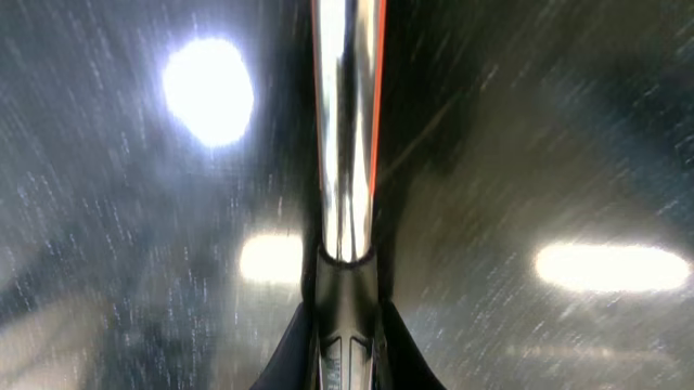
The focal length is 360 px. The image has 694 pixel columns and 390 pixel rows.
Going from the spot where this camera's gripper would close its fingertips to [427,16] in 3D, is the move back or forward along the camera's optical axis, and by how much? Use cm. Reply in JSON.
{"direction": "back", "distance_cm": 2.4}

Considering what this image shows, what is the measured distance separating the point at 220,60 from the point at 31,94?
50 millimetres

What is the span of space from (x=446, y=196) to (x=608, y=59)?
0.154ft

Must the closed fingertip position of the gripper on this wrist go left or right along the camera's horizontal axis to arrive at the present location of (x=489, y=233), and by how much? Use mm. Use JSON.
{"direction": "right", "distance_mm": 41}

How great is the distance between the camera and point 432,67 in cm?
7.9

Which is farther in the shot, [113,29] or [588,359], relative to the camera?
[588,359]

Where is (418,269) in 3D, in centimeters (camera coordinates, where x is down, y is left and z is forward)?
(2.2, -2.2, 11.0)

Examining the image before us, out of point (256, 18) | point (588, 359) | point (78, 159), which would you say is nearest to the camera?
point (256, 18)

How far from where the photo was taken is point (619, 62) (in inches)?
3.00

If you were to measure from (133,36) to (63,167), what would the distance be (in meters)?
0.046

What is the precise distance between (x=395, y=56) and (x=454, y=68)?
1.4 centimetres

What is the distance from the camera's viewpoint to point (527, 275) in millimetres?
110

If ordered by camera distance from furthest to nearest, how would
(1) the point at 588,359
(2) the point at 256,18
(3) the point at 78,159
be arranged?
(1) the point at 588,359
(3) the point at 78,159
(2) the point at 256,18

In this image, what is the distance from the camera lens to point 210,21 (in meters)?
0.076

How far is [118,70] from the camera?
8.2 cm

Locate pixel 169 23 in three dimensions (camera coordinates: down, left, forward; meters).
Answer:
(-0.038, 0.039, 0.076)

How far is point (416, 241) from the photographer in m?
0.105

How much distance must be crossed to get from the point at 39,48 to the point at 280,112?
5.6 centimetres

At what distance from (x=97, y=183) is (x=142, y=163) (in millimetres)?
17

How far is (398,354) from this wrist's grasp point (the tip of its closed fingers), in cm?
3.0

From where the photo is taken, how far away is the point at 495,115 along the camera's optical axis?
0.084 m

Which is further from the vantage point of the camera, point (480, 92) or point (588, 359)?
point (588, 359)

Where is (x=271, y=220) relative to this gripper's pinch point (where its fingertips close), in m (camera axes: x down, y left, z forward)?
(-0.023, 0.022, 0.004)

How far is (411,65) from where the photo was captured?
79mm

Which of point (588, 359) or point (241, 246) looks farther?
point (588, 359)

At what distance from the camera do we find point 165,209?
0.336ft

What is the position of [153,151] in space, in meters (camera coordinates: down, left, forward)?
(-0.013, 0.051, 0.093)
